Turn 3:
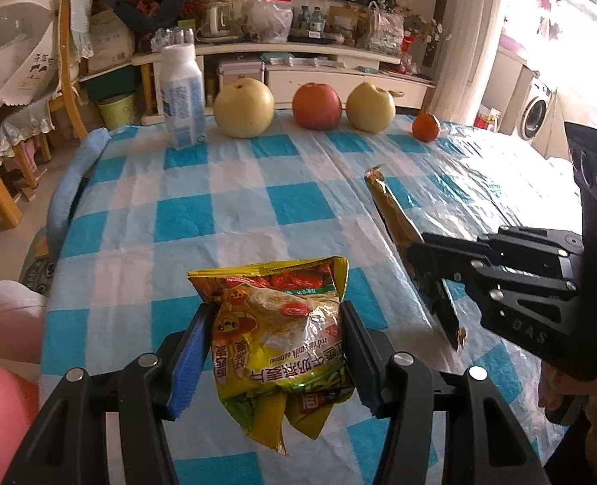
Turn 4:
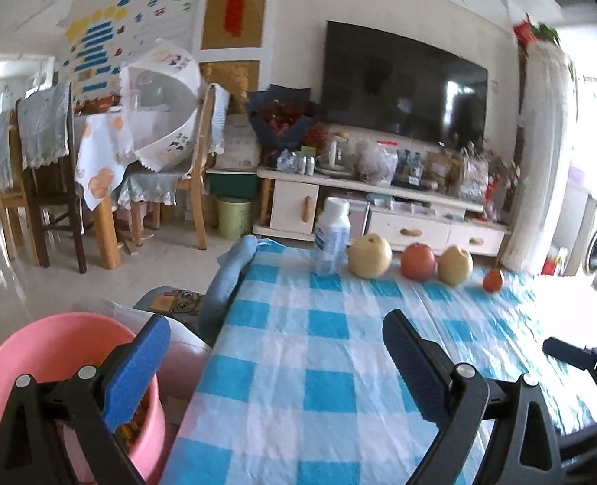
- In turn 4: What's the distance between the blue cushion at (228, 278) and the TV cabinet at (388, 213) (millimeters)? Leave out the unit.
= 1246
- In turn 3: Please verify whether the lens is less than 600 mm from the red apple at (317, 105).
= yep
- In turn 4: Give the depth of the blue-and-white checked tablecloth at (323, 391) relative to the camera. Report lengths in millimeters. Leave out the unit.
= 250
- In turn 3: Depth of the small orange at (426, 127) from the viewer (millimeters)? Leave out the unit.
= 387
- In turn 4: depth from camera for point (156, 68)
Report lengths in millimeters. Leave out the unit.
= 843
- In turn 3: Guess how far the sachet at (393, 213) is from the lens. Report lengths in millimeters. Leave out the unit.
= 163
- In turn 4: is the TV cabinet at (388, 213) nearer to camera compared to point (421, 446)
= nope
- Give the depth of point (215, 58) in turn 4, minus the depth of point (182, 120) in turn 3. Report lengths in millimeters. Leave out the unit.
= 1094
